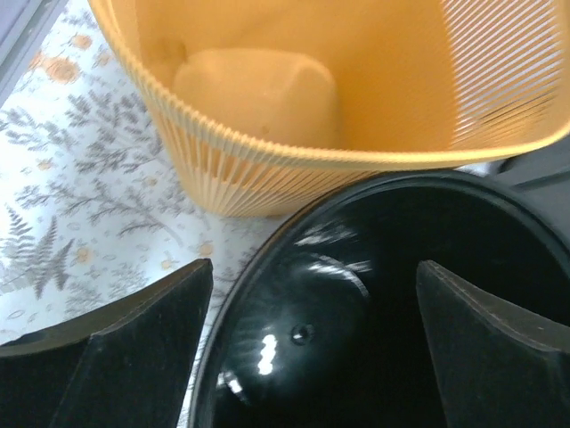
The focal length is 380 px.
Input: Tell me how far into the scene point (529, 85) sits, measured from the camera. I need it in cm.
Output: 21.7
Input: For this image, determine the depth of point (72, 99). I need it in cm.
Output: 41.4
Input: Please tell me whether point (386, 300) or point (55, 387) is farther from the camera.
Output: point (386, 300)
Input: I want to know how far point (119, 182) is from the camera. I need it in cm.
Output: 41.2
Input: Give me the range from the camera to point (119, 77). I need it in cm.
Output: 43.0
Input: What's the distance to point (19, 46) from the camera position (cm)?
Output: 41.1
